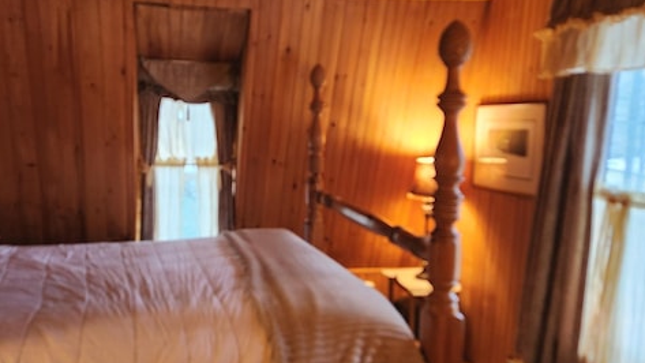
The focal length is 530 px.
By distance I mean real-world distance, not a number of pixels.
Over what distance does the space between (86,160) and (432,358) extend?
2562 millimetres

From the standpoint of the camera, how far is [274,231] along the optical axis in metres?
2.67

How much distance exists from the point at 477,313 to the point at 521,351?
2.09 feet

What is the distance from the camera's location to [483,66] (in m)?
3.40

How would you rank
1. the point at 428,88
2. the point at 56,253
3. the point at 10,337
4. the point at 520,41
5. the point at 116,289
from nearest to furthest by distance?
the point at 10,337 → the point at 116,289 → the point at 56,253 → the point at 520,41 → the point at 428,88

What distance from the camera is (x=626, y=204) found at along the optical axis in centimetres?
242

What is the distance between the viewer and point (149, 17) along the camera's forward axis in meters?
3.17

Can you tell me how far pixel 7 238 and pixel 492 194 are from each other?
3096 mm

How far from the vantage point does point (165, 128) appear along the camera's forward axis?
381 centimetres

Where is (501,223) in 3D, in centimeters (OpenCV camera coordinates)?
(105, 25, 323)

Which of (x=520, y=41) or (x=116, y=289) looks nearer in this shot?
(x=116, y=289)

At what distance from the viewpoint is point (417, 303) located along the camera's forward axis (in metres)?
3.46

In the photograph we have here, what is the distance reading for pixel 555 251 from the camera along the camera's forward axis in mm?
2669

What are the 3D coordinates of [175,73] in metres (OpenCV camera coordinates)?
(-1.00, -0.73, 3.57)

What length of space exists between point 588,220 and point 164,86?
2.65 m

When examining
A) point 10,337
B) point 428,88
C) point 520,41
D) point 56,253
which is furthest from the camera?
point 428,88

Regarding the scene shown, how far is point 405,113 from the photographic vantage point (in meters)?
3.71

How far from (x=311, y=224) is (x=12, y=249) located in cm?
154

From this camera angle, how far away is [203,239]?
2.63 metres

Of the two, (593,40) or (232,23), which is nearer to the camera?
(593,40)

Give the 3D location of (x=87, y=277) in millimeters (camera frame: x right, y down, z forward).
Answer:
(-889, 364, 1947)

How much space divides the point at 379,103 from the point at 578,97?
4.41 feet

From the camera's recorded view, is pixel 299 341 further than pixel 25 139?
No
